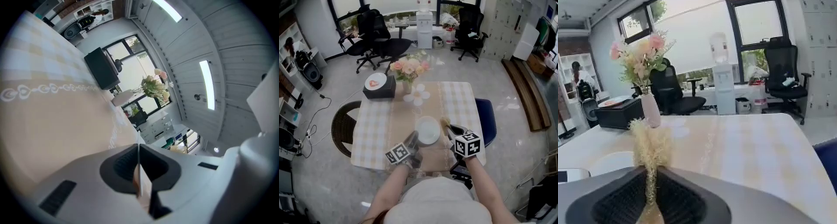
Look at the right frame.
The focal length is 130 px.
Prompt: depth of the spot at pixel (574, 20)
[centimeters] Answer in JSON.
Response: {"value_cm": 175.0}

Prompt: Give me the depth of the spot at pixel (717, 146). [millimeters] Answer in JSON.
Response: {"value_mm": 321}

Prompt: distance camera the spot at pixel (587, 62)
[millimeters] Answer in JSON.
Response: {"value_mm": 2325}

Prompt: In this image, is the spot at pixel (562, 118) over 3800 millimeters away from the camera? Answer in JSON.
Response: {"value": false}

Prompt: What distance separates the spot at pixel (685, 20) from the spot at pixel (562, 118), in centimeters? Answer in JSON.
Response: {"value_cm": 340.3}

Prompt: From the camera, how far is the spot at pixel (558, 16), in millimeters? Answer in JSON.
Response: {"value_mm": 1256}

